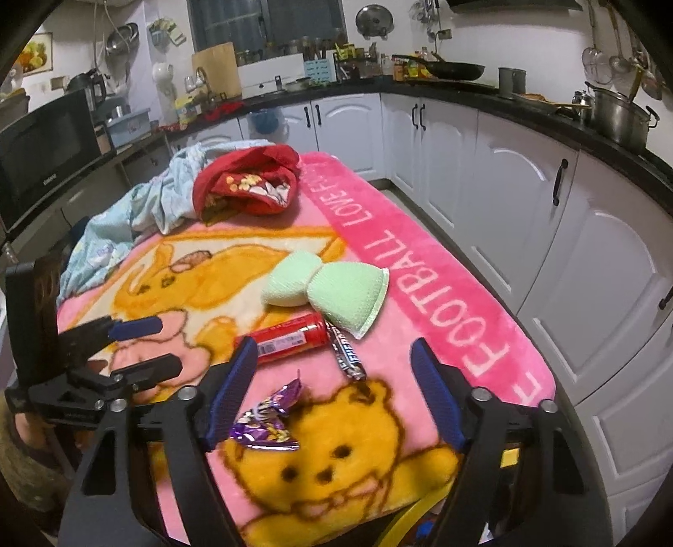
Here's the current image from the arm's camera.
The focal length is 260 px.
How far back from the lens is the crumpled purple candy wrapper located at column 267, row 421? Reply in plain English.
The crumpled purple candy wrapper located at column 267, row 421 is at a depth of 179 mm.
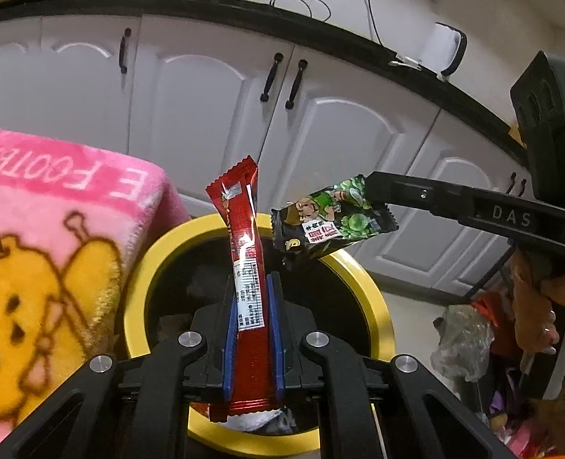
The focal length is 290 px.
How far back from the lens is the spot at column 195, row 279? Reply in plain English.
The spot at column 195, row 279 is at a depth of 346 mm.
